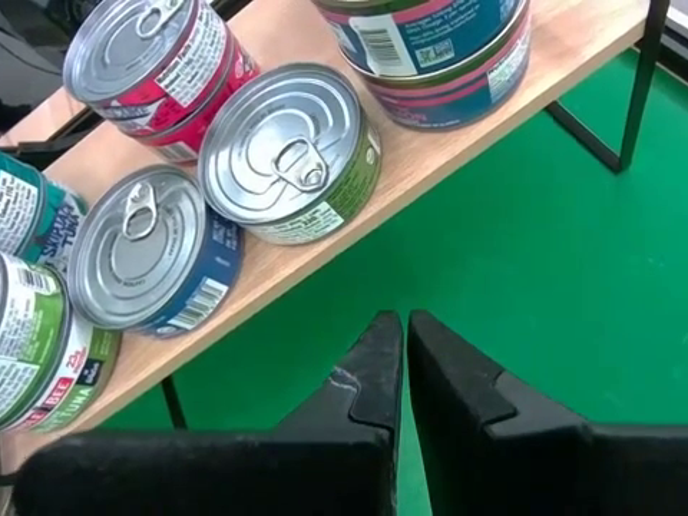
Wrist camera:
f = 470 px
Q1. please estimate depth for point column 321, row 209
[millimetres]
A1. I'd estimate 205 millimetres.

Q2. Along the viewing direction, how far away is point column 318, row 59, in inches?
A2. Estimated at 10.6 inches.

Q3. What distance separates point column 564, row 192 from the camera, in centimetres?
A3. About 33.8 centimetres.

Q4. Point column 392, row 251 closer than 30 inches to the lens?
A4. yes

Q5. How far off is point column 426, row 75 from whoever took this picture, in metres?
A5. The camera is 0.183 metres from point column 426, row 75.

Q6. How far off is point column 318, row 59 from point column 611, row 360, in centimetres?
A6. About 26.0 centimetres, straight-line.

